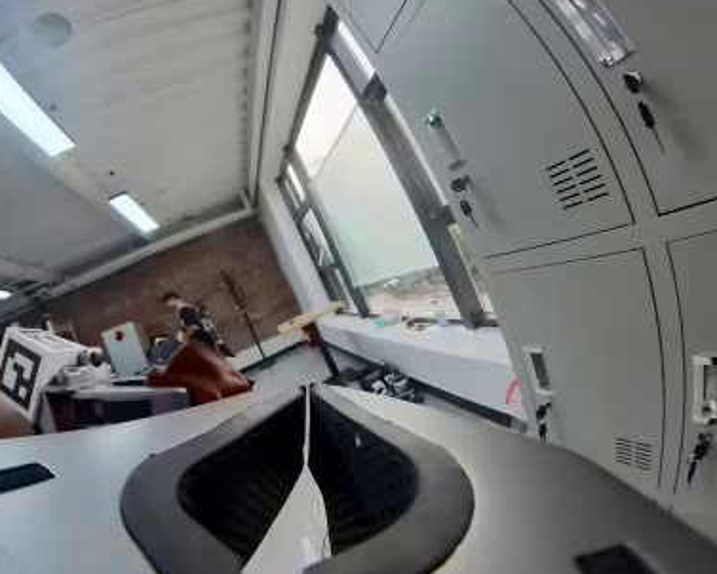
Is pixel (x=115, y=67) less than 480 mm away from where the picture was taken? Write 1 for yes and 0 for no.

0

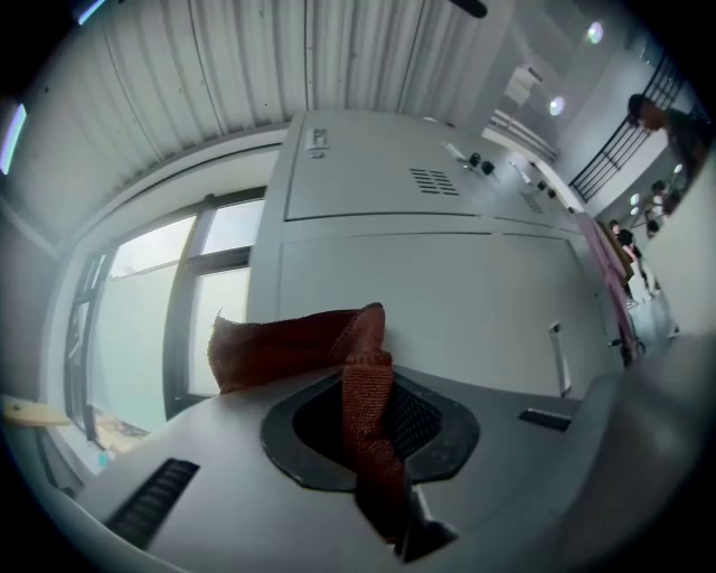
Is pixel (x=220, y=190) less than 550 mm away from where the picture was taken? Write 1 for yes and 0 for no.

0

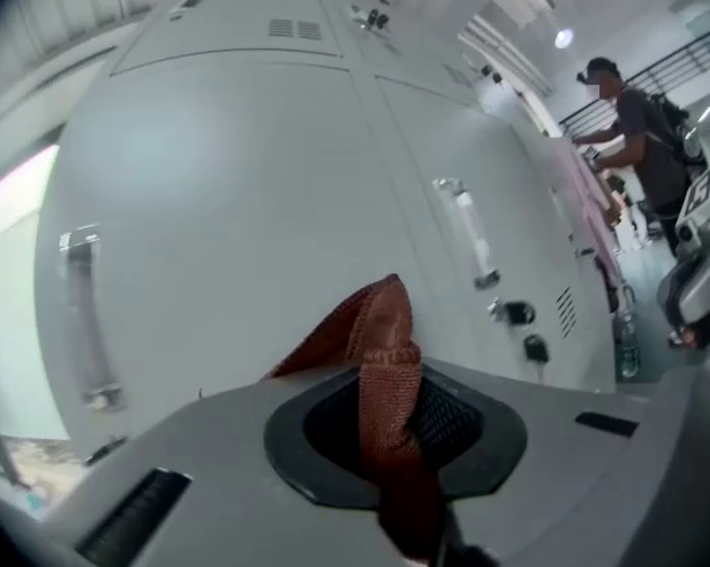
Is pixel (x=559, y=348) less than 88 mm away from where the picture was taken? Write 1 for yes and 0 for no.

0

